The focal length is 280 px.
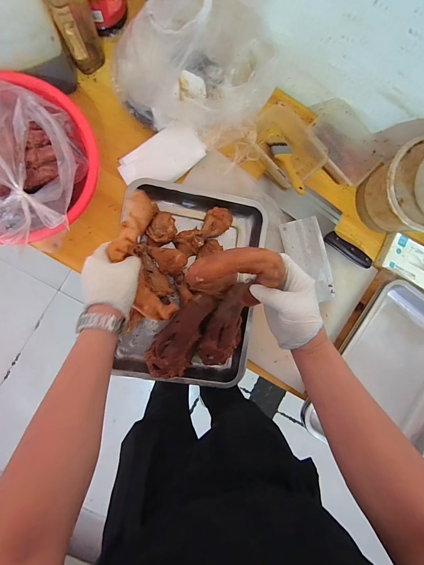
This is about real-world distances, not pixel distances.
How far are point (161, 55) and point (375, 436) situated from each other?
1.907 feet

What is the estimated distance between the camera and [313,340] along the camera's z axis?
1.201 feet

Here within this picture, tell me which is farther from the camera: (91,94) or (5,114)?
(91,94)

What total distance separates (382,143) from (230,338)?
0.558 meters

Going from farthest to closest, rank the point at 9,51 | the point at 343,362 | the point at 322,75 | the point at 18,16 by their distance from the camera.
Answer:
1. the point at 322,75
2. the point at 9,51
3. the point at 18,16
4. the point at 343,362

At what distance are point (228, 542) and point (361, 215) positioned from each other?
0.676 meters

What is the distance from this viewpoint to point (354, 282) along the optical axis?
0.652 meters

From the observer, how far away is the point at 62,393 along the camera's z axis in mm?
330

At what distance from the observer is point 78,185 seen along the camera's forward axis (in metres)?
0.514

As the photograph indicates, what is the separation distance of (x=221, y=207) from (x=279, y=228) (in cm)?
14.0

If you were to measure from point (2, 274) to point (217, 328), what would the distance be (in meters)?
1.097

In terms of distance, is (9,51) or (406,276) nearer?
(9,51)

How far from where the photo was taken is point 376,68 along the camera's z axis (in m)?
0.508

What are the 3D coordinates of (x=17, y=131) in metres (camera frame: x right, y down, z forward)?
(-0.298, -0.232, 0.426)

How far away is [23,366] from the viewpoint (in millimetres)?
1211

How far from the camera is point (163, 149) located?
1.928ft

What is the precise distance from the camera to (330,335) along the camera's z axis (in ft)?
2.103

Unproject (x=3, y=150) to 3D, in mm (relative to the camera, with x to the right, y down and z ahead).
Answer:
(-334, -212, 444)

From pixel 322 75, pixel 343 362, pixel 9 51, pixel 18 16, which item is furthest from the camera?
pixel 322 75

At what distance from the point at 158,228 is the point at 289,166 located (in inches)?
11.92

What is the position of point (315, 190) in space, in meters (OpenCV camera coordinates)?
(0.249, -0.220, 0.664)

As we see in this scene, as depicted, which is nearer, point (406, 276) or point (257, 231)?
point (257, 231)

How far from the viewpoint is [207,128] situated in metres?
0.542
